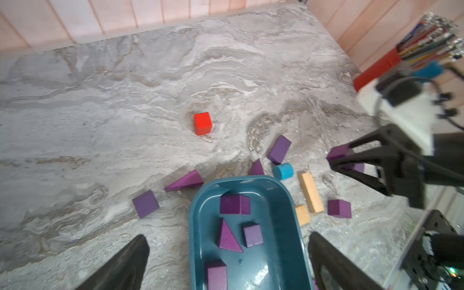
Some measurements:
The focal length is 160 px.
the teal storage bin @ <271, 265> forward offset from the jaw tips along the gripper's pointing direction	101 mm.
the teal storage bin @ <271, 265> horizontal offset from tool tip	Right: 75 mm.
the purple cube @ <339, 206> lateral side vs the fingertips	Right.
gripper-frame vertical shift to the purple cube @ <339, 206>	Down: 152 mm.
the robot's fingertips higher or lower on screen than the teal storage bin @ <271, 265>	Higher.
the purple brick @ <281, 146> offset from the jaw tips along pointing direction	248 mm.
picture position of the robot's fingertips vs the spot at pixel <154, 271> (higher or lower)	Higher.
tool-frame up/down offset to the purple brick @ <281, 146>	Down: 66 mm.
